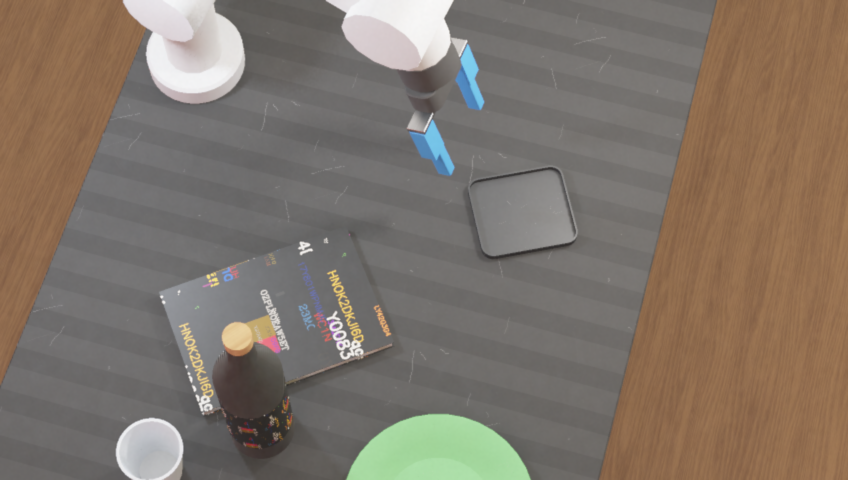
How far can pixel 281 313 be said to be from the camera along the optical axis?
1997 mm

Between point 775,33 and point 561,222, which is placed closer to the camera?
point 561,222

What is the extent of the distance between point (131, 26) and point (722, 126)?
3.523 ft

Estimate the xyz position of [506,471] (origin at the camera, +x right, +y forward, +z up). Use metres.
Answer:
(0.095, 1.917, -0.267)

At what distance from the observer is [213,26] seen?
204.8 cm

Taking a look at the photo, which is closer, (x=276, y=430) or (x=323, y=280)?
(x=276, y=430)

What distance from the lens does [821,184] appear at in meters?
2.88

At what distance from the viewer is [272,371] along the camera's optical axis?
5.781 feet

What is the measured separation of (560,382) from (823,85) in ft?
3.98

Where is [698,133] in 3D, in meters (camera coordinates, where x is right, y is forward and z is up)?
(0.482, 2.923, 0.187)

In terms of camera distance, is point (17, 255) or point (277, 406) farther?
point (17, 255)

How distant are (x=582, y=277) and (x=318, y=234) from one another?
0.33 meters

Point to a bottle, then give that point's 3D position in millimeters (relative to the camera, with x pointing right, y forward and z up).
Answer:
(253,394), at (-180, 1755, -163)

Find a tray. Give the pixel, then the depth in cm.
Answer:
(522, 212), 206.5 cm

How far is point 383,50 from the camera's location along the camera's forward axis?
70.31 inches

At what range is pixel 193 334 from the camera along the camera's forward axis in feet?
6.51

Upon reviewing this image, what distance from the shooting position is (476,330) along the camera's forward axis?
2.00 m

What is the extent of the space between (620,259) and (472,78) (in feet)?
0.96

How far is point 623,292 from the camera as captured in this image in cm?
202.5
